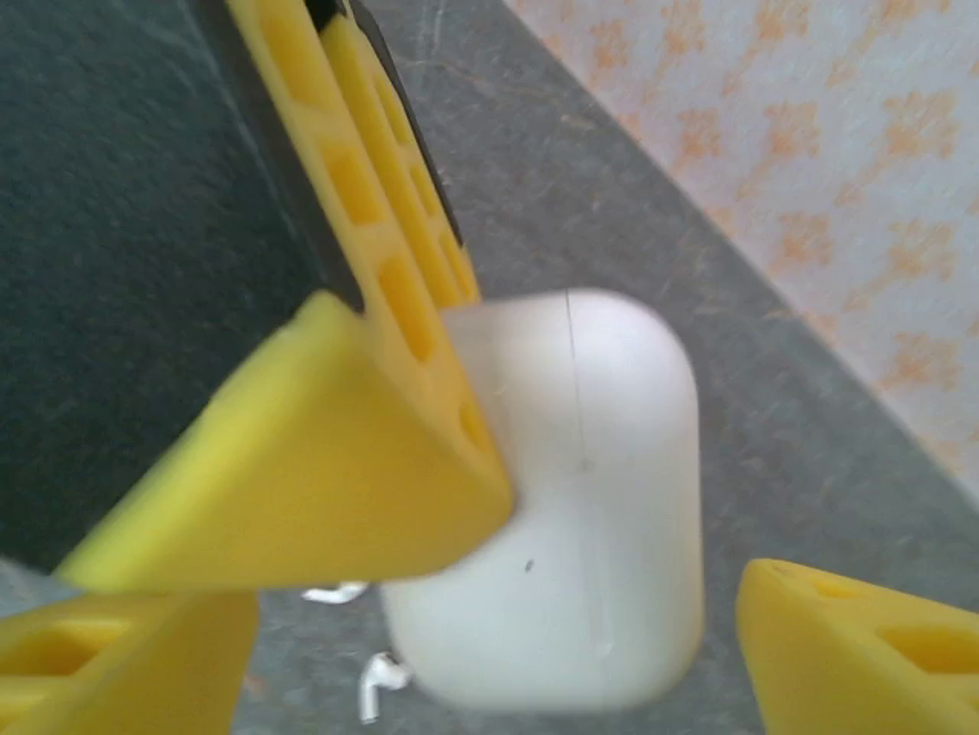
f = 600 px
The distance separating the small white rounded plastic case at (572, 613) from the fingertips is 2.3 centimetres.
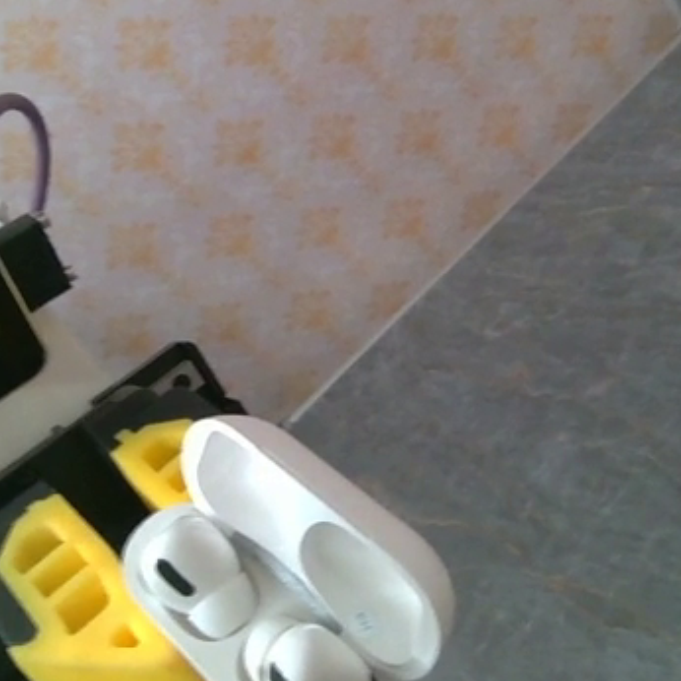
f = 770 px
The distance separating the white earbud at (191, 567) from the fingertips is 5.2 centimetres.
